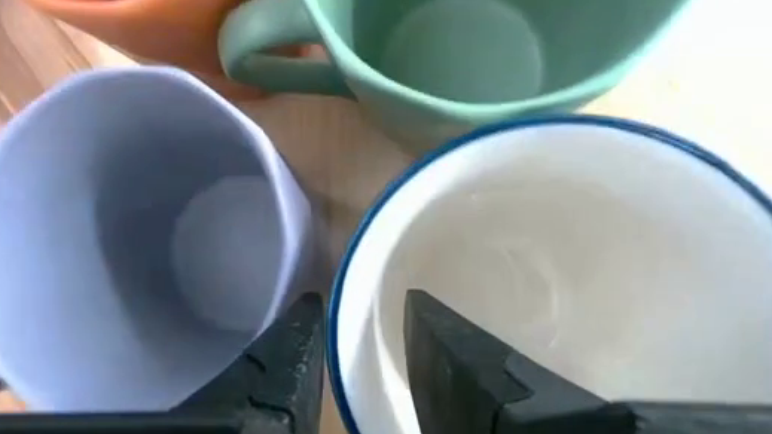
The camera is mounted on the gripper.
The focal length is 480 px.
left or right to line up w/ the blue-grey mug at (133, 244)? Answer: Left.
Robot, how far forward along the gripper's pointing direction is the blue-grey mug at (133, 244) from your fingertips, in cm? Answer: 6.4 centimetres.
